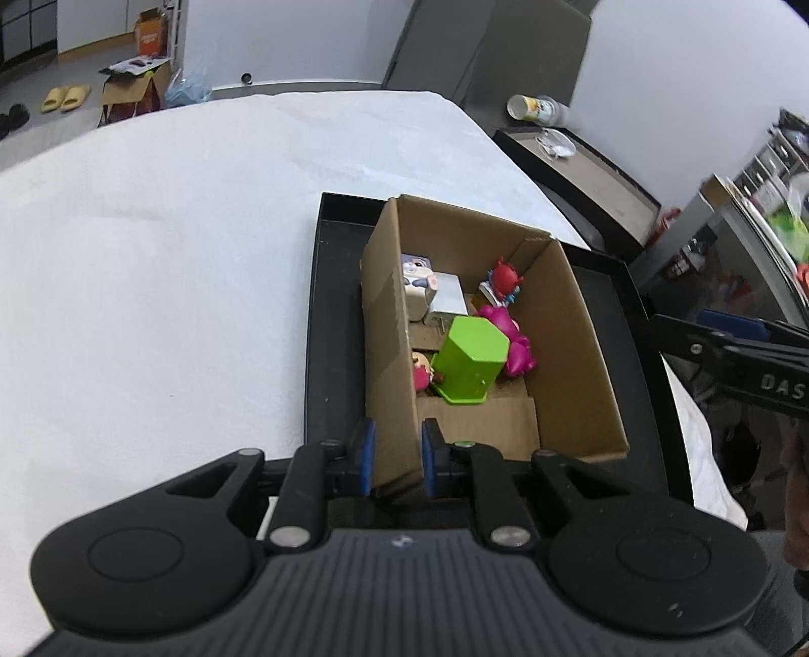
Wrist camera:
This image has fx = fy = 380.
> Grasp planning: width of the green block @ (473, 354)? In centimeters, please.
4.6 centimeters
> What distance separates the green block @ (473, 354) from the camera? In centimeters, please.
26.4 centimeters
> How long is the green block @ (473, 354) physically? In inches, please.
2.7 inches
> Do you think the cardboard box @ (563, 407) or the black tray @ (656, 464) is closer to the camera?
The cardboard box
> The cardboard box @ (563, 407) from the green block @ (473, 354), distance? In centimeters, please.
9.0 centimeters
